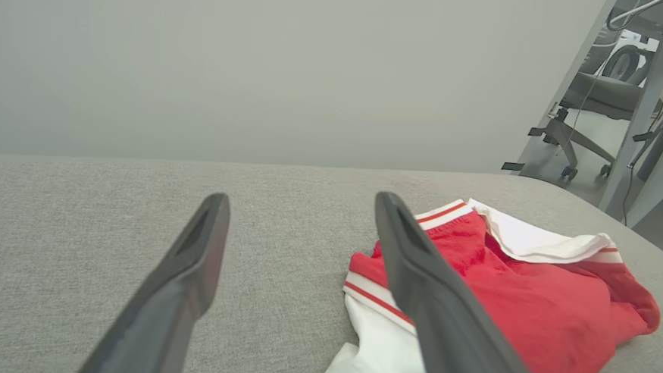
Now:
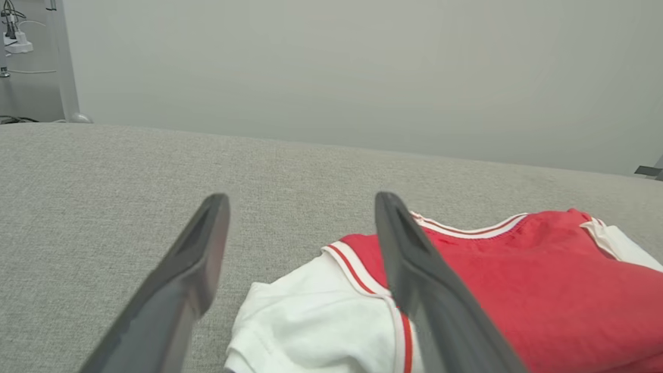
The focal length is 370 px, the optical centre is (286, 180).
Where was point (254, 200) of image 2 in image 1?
[86, 234]
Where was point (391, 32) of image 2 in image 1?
[264, 44]
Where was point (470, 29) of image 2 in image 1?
[341, 41]
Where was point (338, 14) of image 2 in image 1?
[207, 25]
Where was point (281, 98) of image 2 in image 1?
[156, 113]
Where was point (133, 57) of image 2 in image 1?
out of view
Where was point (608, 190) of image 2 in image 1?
[466, 190]
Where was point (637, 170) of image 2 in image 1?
[503, 166]
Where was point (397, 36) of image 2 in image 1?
[271, 47]
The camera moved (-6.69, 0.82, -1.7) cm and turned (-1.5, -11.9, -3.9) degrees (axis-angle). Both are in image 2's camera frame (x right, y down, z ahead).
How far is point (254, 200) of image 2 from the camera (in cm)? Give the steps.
Match in image 1: (86, 234)
Lens distortion: small
Without the rotation = (86, 234) rotated by (1.5, 11.9, 3.9) degrees = (174, 210)
Disparity in x = 174 - 254 = -80 px
Pixels from centre = 174 - 286 = -112 px
Depth = (focal length * move right - pixels from centre * move ahead) / disparity = (370 * (-6.69) - (-112) * (-1.7)) / (-80) = (-2475.3 - 190.4) / (-80) = -2665.7 / (-80) = 33.3 cm
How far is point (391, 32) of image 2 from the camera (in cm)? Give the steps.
Match in image 1: (264, 44)
Lens distortion: small
Without the rotation = (264, 44) rotated by (1.5, 11.9, 3.9) degrees = (351, 33)
Disparity in x = 351 - 391 = -40 px
Pixels from centre = 351 - 286 = 65 px
Depth = (focal length * move right - pixels from centre * move ahead) / disparity = (370 * (-6.69) - 65 * (-1.7)) / (-40) = (-2475.3 - (-110.5)) / (-40) = -2364.8 / (-40) = 59.1 cm
